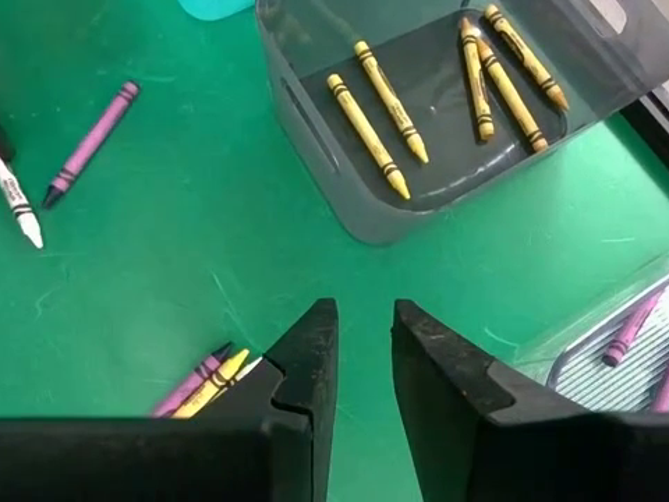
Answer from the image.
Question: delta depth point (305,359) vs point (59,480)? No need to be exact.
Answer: Around 40 millimeters deeper.

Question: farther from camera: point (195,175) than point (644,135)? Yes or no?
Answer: No

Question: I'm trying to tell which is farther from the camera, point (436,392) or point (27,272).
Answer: I'd go with point (27,272).

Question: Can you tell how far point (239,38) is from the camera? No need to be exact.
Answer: It's roughly 300 millimeters from the lens.

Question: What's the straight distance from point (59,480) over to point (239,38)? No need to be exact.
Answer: I'd say 313 millimeters.

